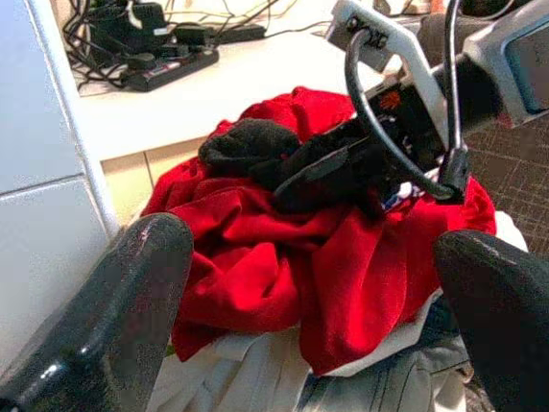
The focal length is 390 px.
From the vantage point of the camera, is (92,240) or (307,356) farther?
(92,240)

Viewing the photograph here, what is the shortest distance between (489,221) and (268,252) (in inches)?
7.46

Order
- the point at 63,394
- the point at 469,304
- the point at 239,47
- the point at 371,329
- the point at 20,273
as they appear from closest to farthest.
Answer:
the point at 63,394, the point at 469,304, the point at 371,329, the point at 20,273, the point at 239,47

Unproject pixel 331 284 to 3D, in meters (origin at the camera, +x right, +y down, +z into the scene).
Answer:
(0.032, 0.044, 0.214)

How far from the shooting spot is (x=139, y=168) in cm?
53.6

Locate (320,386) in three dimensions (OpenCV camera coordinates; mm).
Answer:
(34, 135, 288)

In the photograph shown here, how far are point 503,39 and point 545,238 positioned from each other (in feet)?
1.510

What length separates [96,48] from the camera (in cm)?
78.8

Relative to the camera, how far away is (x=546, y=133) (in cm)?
50.3

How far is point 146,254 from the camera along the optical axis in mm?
74

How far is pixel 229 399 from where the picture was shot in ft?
0.829

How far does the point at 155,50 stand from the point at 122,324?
2.833ft

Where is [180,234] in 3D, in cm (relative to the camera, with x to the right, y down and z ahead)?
(-2.2, 0.7, 9.1)

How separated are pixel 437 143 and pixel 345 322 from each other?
11.2cm

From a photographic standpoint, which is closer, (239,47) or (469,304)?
(469,304)

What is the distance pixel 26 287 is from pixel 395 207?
0.287 m

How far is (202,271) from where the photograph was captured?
21.0 cm

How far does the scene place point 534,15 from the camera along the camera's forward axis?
193 mm

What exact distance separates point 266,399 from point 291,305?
77 mm

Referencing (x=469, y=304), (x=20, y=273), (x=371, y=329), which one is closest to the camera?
(x=469, y=304)

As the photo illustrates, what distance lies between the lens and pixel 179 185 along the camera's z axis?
297 millimetres

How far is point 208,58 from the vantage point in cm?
76.8

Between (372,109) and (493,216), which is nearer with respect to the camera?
(372,109)
